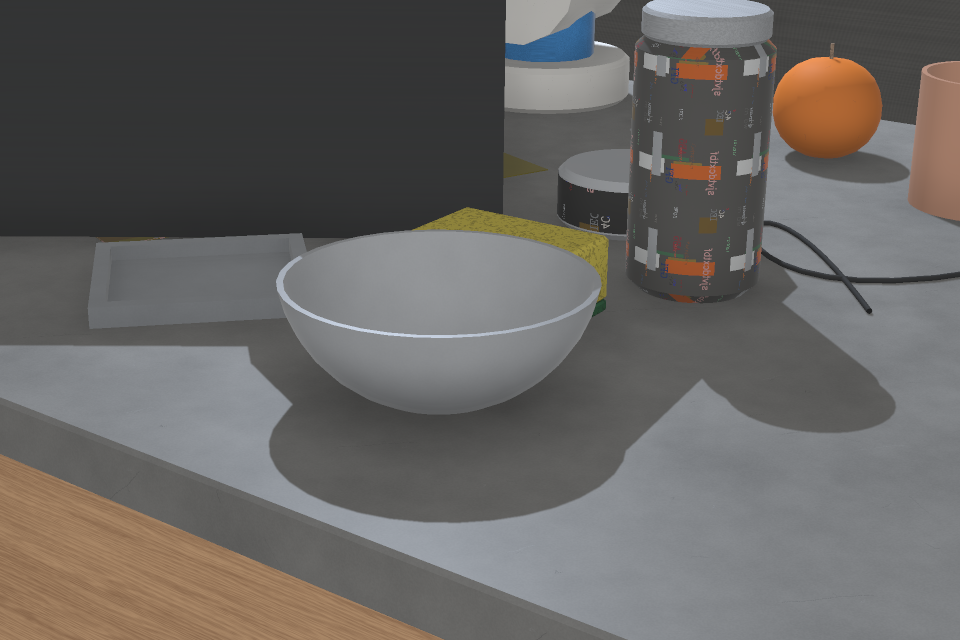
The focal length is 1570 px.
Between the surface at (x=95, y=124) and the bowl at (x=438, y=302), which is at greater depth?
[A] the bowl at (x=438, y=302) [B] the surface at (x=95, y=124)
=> B
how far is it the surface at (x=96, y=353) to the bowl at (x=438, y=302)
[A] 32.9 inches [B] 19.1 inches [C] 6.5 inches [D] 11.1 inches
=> C
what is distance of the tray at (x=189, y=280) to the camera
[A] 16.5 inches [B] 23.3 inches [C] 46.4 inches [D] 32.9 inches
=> D
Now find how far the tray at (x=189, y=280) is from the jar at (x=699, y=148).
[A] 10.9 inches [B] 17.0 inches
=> A
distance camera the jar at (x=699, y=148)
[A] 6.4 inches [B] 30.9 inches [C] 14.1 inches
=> B
